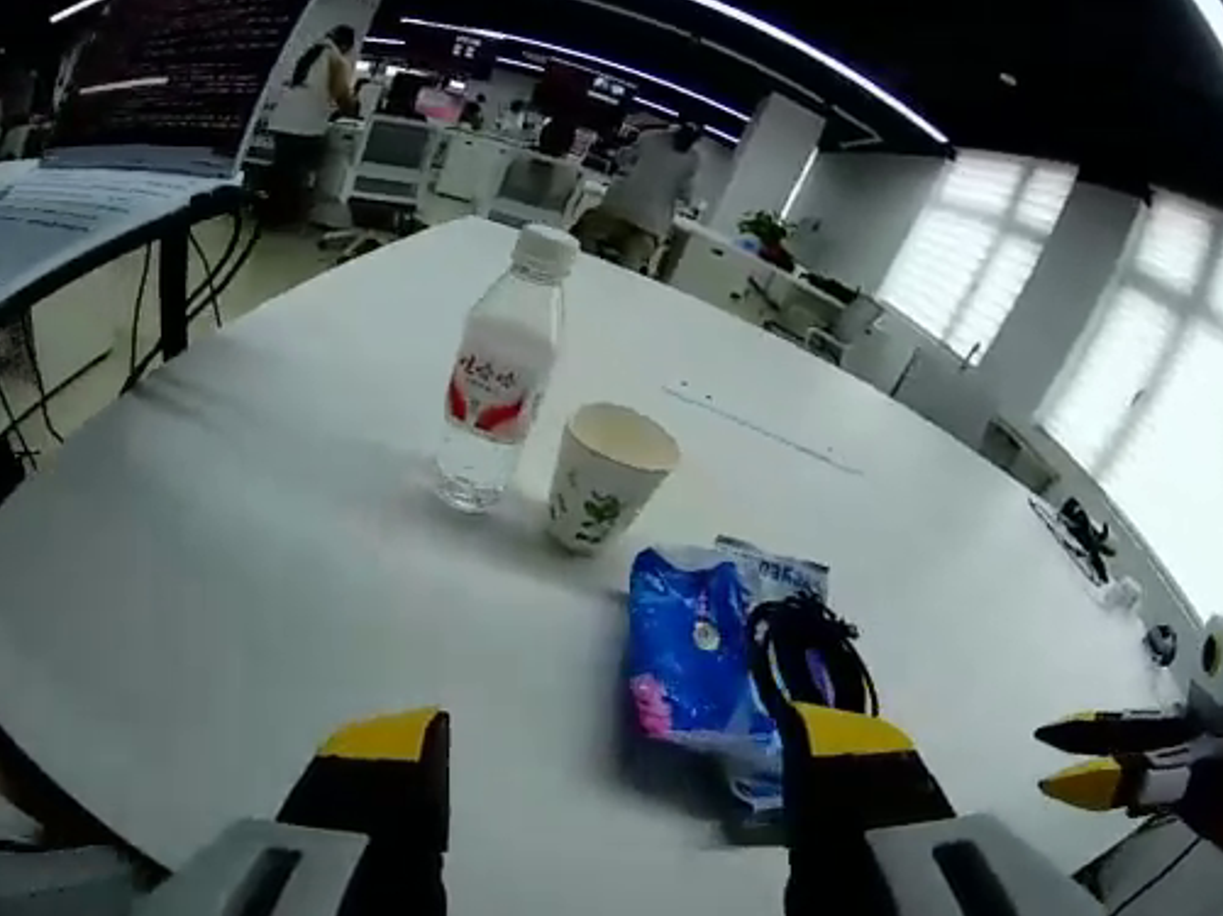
- Trimming the image from the bottom edge upward, which of the paper cup at x=582, y=504 or the bottle at x=506, y=357 stays visible longer? Answer in JSON.
- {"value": "the bottle"}
- Cropping away the lower part of the picture bit by bit, which of the paper cup at x=582, y=504 or the white lid at x=543, y=247 is the last to remain? Answer in JSON.
- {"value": "the white lid"}
